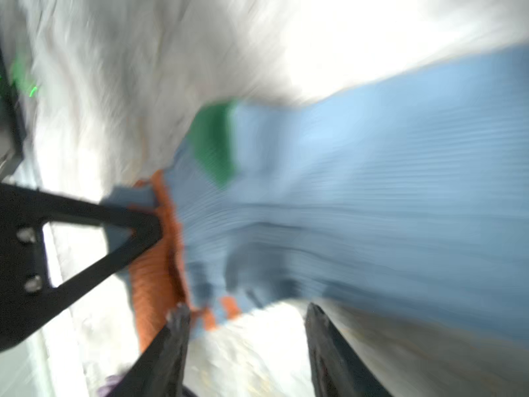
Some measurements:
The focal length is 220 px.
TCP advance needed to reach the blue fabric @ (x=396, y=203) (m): 0.02
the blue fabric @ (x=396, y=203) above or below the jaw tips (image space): above
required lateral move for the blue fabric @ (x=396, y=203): right
